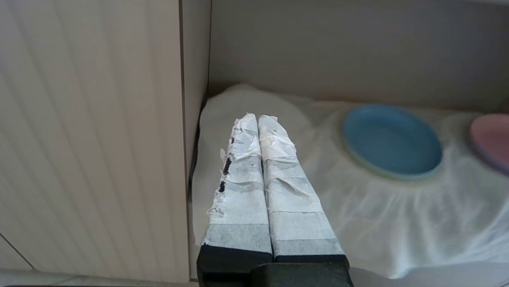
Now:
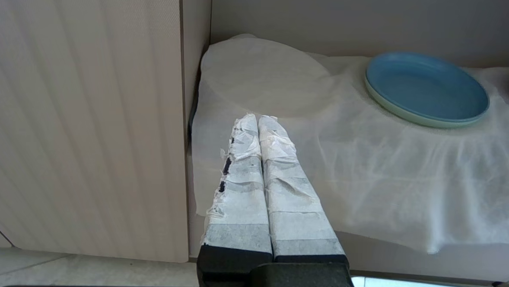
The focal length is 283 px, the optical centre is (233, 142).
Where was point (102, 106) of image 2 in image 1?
[120, 171]
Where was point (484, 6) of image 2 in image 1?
[447, 62]
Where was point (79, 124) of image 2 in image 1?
[101, 183]
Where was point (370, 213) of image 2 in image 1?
[344, 248]
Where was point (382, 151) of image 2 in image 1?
[351, 199]
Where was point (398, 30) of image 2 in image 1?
[374, 80]
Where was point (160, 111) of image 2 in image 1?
[167, 175]
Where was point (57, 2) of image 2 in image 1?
[91, 106]
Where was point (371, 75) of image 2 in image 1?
[346, 128]
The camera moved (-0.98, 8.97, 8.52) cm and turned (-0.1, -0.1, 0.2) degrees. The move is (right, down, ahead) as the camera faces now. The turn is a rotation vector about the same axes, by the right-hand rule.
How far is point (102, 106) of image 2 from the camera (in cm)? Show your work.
Match in image 1: (120, 171)
Lens distortion: small
With the camera's turn undone = (120, 171) rotated by (0.1, 0.1, -0.2) degrees = (121, 171)
Disparity in y = 171 - 106 = 65 px
Pixels from centre = 171 - 142 = 29 px
Depth = (focal length * move down - pixels from centre * move ahead) / disparity = (283 * 8.97 - 29 * 8.52) / 65 = (2538.51 - 247.08) / 65 = 2291.43 / 65 = 35.3 cm
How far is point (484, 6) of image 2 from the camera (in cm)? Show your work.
Match in image 1: (447, 62)
Lens distortion: small
With the camera's turn undone = (447, 62) rotated by (0.1, 0.1, -0.2) degrees = (448, 61)
Disparity in y = 61 - 6 = 55 px
Pixels from centre = 61 - 142 = -81 px
Depth = (focal length * move down - pixels from centre * move ahead) / disparity = (283 * 8.97 - (-81) * 8.52) / 55 = (2538.51 - (-690.12)) / 55 = 3228.63 / 55 = 58.7 cm
